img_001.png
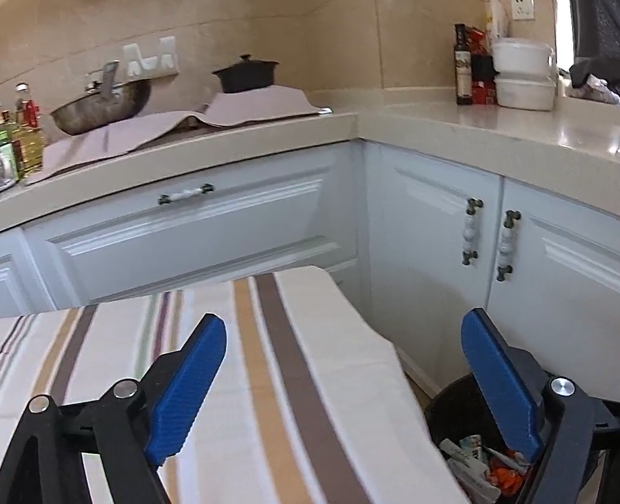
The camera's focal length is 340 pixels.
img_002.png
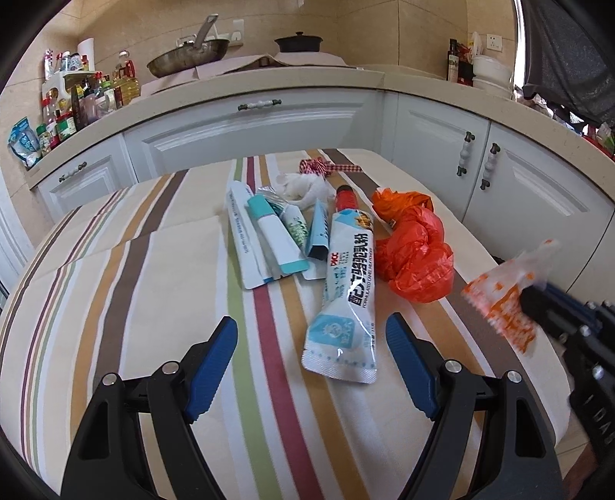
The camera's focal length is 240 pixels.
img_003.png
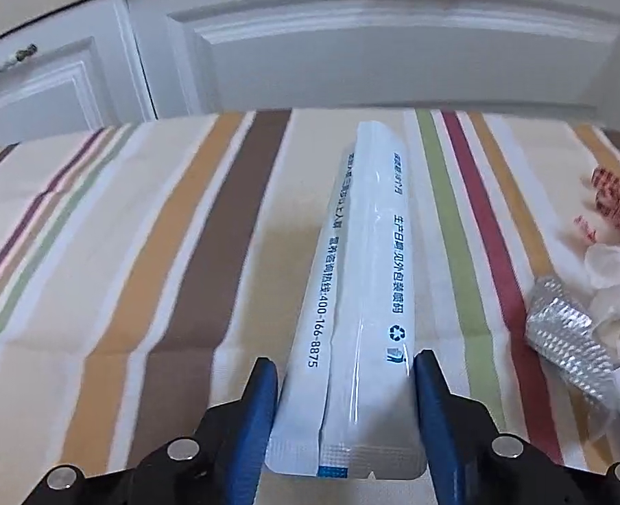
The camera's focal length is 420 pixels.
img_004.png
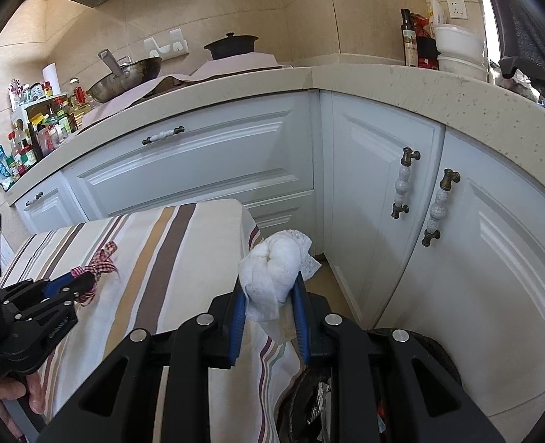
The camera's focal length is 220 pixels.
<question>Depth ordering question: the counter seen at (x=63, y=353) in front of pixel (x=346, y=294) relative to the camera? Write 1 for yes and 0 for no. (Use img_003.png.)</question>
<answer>0</answer>
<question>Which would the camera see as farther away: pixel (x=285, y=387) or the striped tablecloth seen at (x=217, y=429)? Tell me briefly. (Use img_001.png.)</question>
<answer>Pixel (x=285, y=387), I'd say.</answer>
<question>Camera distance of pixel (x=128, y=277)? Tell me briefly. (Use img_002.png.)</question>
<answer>0.183m, roughly.</answer>
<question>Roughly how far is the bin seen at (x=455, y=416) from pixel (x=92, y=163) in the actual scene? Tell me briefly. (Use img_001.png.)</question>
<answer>Roughly 0.820m in a straight line.</answer>
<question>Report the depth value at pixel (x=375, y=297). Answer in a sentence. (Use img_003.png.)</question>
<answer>I'd estimate 0.123m.</answer>
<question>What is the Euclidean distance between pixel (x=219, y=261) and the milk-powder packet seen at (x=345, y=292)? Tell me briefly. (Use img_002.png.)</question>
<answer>roughly 0.117m</answer>
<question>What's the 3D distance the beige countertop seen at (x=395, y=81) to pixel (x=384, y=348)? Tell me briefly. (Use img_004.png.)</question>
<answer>Close to 0.305m.</answer>
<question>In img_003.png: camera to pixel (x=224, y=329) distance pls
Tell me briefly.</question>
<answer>Approximately 0.174m.</answer>
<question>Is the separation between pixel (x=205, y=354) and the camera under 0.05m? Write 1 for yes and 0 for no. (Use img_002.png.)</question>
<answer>0</answer>
